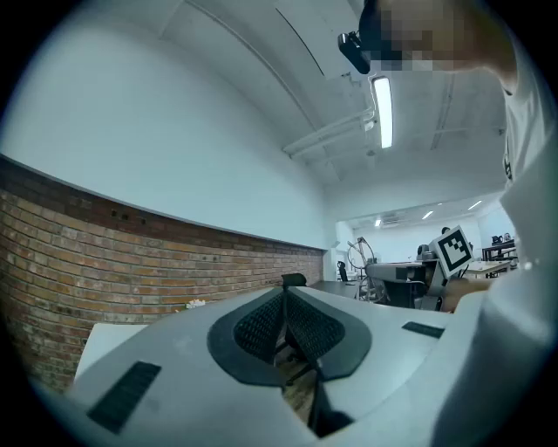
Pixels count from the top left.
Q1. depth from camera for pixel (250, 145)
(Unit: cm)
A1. 126.0 centimeters.

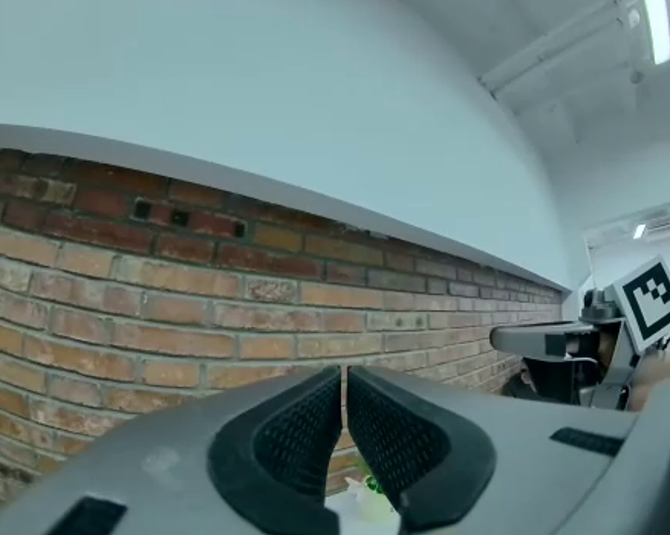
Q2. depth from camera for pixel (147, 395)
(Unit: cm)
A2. 31.8 centimeters.

